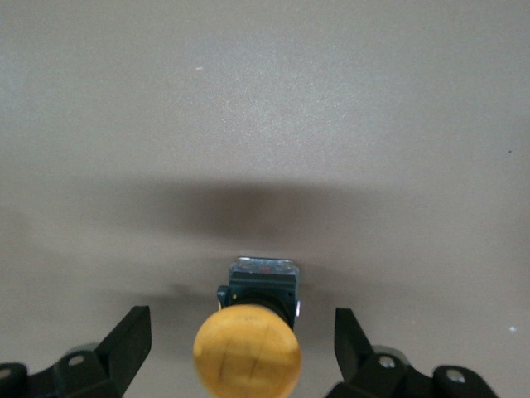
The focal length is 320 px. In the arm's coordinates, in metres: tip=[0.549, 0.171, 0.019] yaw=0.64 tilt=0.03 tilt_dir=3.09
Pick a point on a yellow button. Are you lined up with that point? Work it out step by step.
Yellow button: at (247, 351)
Where the gripper would land: (245, 317)
Offset right in the image ≈ 0.005 m
Offset up in the image ≈ 0.014 m, after correcting for the viewing angle (in raw pixels, the point is below the landing spot)
Image right, in the arm's axes = (cos(yaw), sin(yaw)) = (cos(0.64), sin(0.64)) = (0.802, 0.597)
Image up, in the arm's axes = (-sin(yaw), cos(yaw)) = (-0.597, 0.802)
Move = offset right × image right + offset up × image up = 0.005 × (0.802, 0.597) + 0.014 × (-0.597, 0.802) = (-0.004, 0.014) m
New position = tip + move = (0.549, 0.171) + (-0.004, 0.014) = (0.545, 0.185) m
Distance to move = √((-0.004)² + 0.014²) = 0.015 m
Lined up (within 0.02 m)? 0.015 < 0.02, so yes
